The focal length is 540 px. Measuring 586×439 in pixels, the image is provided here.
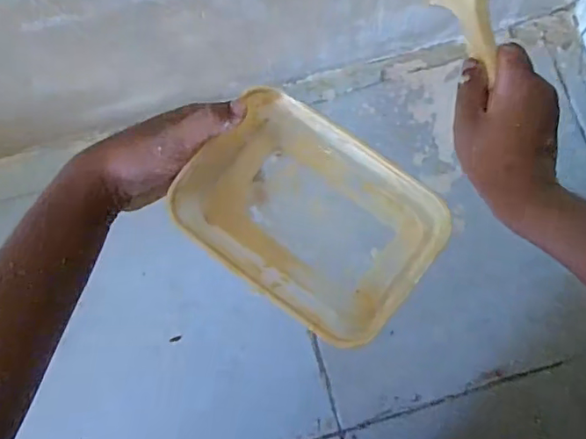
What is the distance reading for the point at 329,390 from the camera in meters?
0.652

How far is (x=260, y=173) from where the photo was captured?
0.409 m

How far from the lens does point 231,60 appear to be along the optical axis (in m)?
0.595

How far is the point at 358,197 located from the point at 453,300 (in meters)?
0.315

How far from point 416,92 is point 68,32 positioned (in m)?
0.410

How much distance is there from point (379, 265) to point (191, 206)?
14.3 cm

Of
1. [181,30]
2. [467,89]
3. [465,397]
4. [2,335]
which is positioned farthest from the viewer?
[465,397]

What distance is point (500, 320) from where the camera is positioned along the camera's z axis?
25.65 inches

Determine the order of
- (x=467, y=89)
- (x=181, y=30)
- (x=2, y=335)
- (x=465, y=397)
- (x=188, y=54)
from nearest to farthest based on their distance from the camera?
1. (x=2, y=335)
2. (x=467, y=89)
3. (x=181, y=30)
4. (x=188, y=54)
5. (x=465, y=397)

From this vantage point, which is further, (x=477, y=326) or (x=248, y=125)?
(x=477, y=326)

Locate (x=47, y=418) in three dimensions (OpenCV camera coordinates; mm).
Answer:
(-299, 243, 673)

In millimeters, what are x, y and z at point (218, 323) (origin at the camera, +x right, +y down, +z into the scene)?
(-94, 132, 688)

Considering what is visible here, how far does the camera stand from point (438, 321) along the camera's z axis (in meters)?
0.662

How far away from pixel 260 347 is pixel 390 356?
6.35 inches

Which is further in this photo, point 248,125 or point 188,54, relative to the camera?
point 188,54

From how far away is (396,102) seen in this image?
2.259 ft

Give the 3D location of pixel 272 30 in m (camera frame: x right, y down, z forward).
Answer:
(-0.021, -0.195, 0.558)

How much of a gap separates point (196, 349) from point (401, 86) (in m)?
0.424

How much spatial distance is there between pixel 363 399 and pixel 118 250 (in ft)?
1.144

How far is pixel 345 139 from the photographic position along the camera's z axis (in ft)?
1.197

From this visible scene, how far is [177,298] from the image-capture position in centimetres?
68.6

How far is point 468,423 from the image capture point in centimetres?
64.1

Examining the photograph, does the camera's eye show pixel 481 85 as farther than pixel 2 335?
Yes
